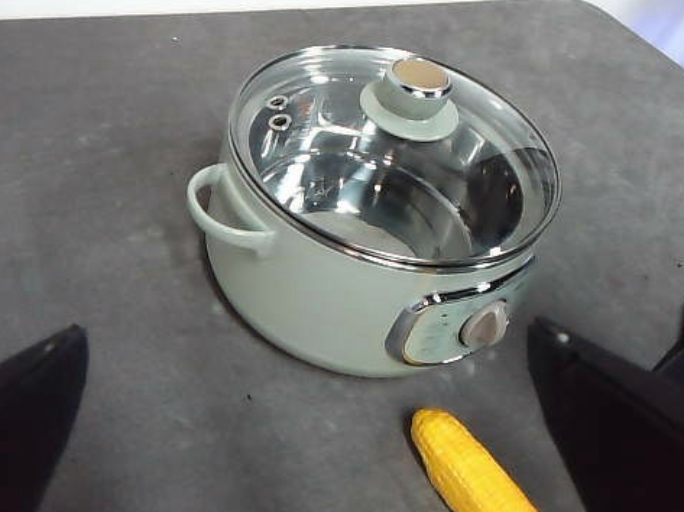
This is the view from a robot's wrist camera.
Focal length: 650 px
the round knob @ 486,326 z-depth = 0.430 metres.
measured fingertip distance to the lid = 0.313 metres.
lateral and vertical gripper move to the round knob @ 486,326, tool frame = 0.116 metres to the right, 0.149 metres down.
